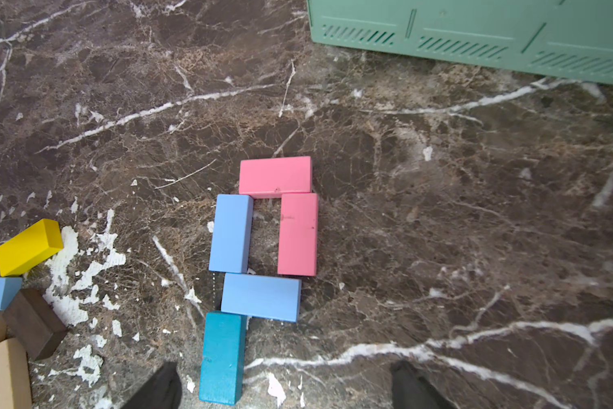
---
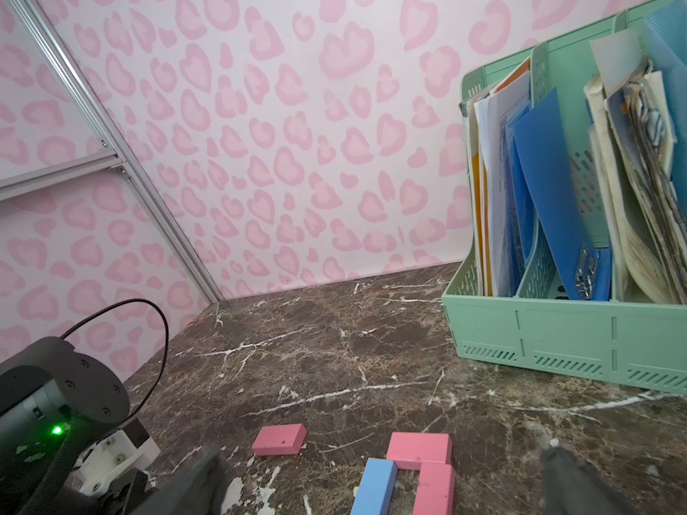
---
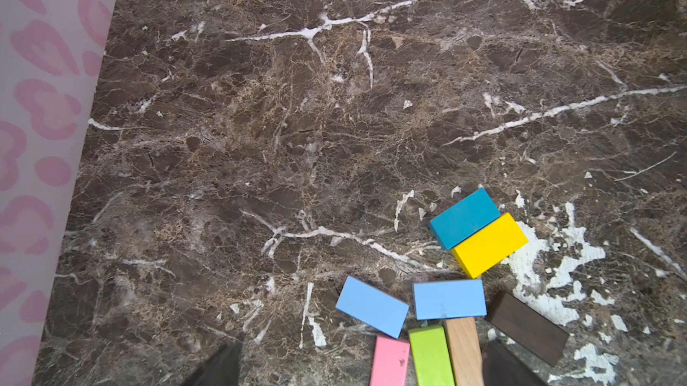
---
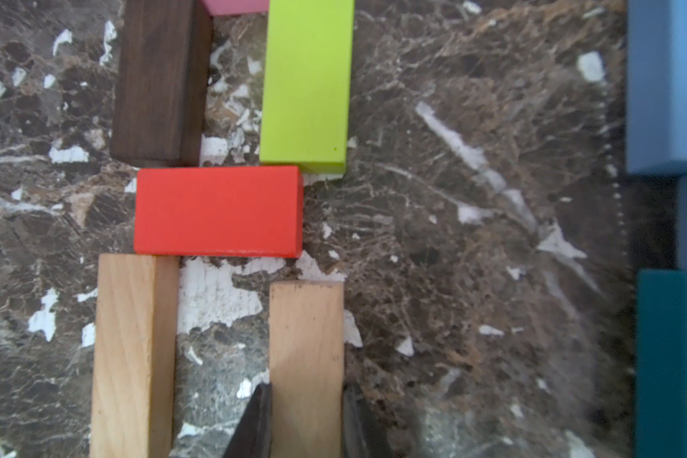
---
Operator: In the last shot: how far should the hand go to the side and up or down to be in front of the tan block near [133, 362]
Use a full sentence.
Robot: In the wrist camera view, aligning the jaws with the tan block near [133, 362] takes a move of 2.5 inches left and 0.2 inches up.
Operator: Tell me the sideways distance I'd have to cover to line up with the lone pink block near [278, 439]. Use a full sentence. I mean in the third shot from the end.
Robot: Relative to the jaws, the side-to-side position of the lone pink block near [278, 439] is 4.9 inches left.
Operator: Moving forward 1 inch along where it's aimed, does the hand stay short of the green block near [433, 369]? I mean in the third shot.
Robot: Yes
